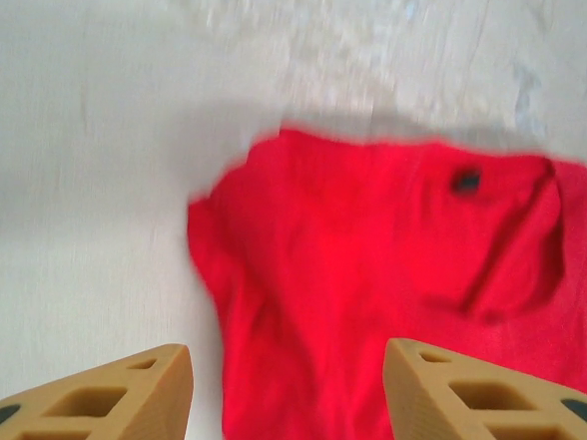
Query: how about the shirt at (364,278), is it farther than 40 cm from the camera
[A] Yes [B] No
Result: [B]
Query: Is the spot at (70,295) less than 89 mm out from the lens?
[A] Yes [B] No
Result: [B]
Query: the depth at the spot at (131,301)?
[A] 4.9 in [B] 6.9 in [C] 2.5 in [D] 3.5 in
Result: [B]
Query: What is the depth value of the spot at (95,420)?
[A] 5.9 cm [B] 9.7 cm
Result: [A]
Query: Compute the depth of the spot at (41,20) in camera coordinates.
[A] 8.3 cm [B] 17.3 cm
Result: [B]
